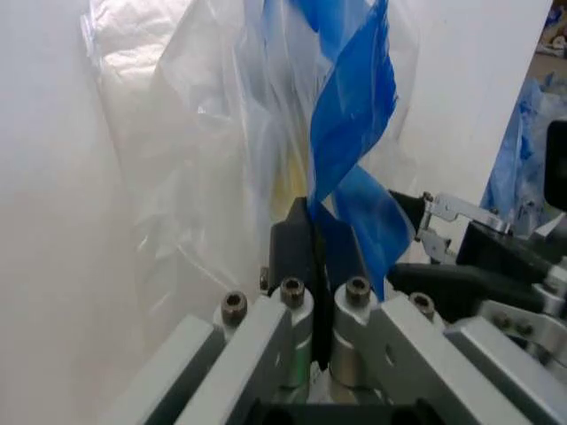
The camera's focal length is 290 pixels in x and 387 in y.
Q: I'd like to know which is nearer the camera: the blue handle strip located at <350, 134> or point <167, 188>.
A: The blue handle strip located at <350, 134>.
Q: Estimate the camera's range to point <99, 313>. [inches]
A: 11.1 in.
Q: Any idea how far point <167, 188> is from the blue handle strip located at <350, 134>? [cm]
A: 17.0 cm.
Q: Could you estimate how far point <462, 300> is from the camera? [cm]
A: 14.3 cm.
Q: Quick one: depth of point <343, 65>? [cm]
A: 10.2 cm.
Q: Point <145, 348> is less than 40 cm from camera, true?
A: Yep.
